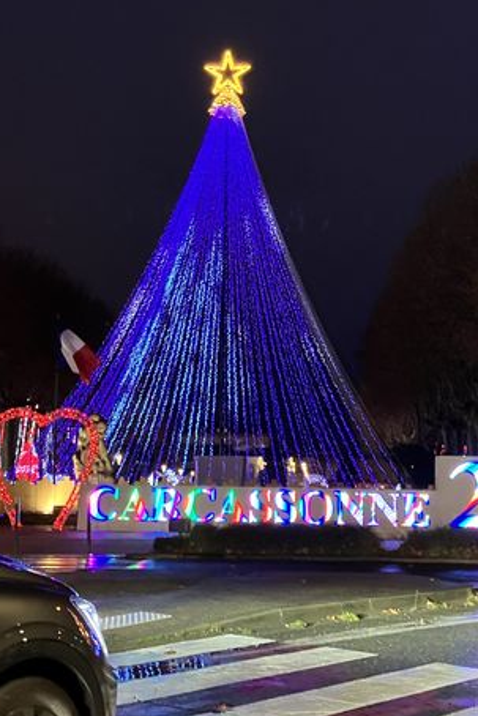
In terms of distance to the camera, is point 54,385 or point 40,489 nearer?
point 40,489

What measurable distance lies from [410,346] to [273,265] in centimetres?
1484

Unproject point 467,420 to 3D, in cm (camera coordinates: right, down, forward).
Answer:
(1129, 308, 4899)

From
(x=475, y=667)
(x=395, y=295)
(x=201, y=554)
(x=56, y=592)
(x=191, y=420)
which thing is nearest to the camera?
(x=56, y=592)

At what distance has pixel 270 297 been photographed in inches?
1069

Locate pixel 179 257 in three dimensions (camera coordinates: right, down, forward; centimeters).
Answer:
(-159, -265, 2637)

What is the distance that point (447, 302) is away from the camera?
3508cm

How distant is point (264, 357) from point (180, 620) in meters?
18.6

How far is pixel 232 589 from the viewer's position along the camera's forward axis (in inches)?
512

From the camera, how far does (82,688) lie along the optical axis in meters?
4.07

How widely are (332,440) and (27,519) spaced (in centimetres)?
965

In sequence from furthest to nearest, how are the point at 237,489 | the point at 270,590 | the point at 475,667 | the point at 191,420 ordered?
the point at 191,420
the point at 237,489
the point at 270,590
the point at 475,667

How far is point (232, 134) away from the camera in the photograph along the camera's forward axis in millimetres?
25581

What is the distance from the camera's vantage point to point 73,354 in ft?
93.6

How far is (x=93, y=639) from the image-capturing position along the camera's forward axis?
164 inches

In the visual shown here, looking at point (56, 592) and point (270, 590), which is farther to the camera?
point (270, 590)

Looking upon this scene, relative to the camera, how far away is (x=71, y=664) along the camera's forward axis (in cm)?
399

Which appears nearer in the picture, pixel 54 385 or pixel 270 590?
pixel 270 590

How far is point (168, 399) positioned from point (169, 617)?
21.0 metres

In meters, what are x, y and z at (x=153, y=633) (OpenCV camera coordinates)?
(-0.82, 2.66, 9.56)

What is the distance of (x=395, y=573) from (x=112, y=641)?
311 inches

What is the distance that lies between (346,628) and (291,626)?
0.59m

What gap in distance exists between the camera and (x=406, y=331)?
39406 millimetres
